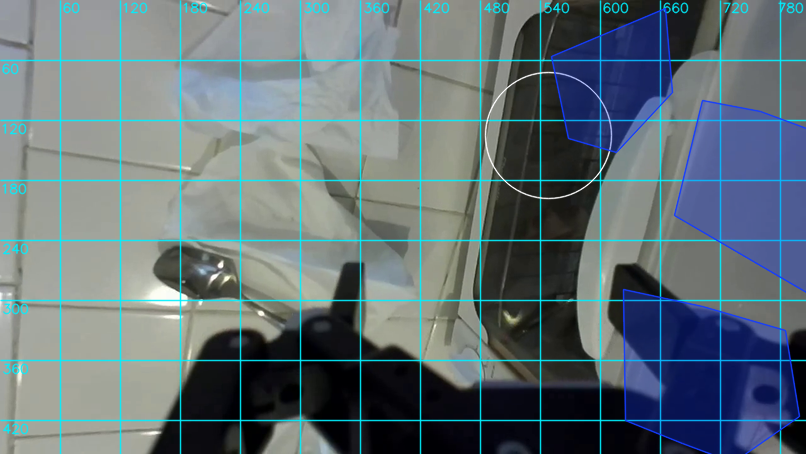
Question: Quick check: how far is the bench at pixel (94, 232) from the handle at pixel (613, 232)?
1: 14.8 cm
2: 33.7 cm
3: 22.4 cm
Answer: 2: 33.7 cm

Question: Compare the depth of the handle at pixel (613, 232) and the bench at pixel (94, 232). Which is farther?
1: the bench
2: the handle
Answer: 1: the bench

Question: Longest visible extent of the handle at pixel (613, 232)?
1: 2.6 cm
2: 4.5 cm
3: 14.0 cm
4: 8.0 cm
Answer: 3: 14.0 cm

